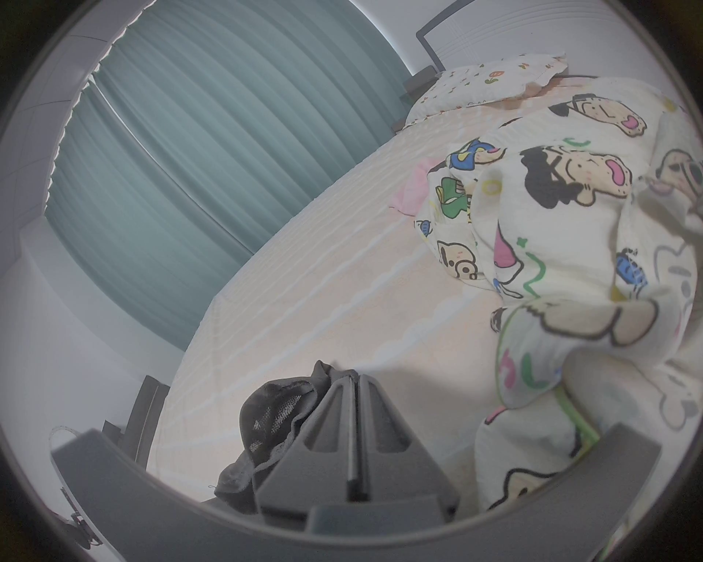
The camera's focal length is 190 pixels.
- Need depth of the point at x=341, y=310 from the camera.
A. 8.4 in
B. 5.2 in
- A.
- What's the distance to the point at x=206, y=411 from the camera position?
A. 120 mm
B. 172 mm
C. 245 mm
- C.
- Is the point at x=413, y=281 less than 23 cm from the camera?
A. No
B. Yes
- B.
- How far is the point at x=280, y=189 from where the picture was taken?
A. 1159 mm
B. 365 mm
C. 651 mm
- A.
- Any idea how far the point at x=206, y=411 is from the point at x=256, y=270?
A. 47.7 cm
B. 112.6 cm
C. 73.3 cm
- A.
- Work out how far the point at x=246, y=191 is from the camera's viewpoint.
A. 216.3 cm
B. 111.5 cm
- B.
